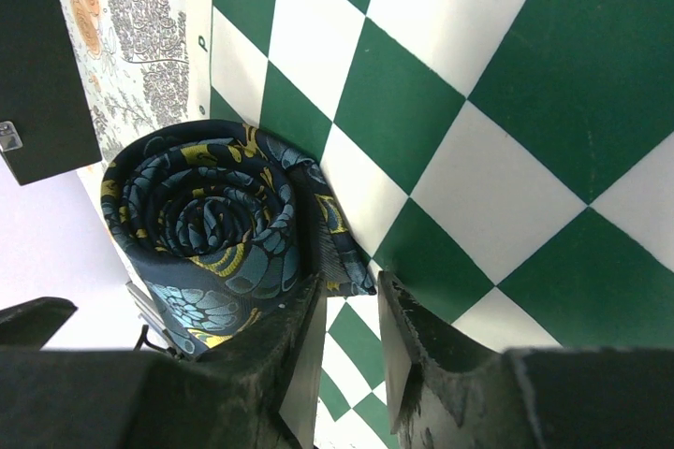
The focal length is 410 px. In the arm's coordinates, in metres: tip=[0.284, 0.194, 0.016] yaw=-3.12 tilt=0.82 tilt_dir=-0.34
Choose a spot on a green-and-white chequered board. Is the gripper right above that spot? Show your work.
Green-and-white chequered board: pixel (522, 128)
Where the gripper would land: (366, 268)
Offset right in the image ≈ 0.045 m
Offset up in the image ≈ 0.067 m
Image right, in the arm's axes = (cos(yaw), sin(yaw)) = (cos(-3.12), sin(-3.12)) = (-1.000, -0.022)
Image up, in the arm's axes = (-sin(yaw), cos(yaw)) = (0.022, -1.000)
Move = offset right × image right + offset up × image up = 0.045 × (-1.000, -0.022) + 0.067 × (0.022, -1.000) = (-0.044, -0.068) m
Target = tip + move = (0.284, 0.194) + (-0.044, -0.068) = (0.240, 0.126) m
Distance to move = √((-0.044)² + (-0.068)²) = 0.081 m
Lined up (within 0.02 m)? 0.081 ≥ 0.02, so no
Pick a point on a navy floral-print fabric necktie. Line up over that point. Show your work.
Navy floral-print fabric necktie: pixel (205, 182)
Where the gripper would land: (366, 268)
Offset right in the image ≈ -0.071 m
Offset up in the image ≈ 0.020 m
Image right, in the arm's axes = (cos(yaw), sin(yaw)) = (cos(-3.12), sin(-3.12)) = (-1.000, -0.022)
Image up, in the arm's axes = (-sin(yaw), cos(yaw)) = (0.022, -1.000)
Move = offset right × image right + offset up × image up = -0.071 × (-1.000, -0.022) + 0.020 × (0.022, -1.000) = (0.071, -0.018) m
Target = tip + move = (0.284, 0.194) + (0.071, -0.018) = (0.355, 0.176) m
Distance to move = √(0.071² + (-0.018)²) = 0.073 m
Already lined up (within 0.02 m)? 0.073 ≥ 0.02, so no
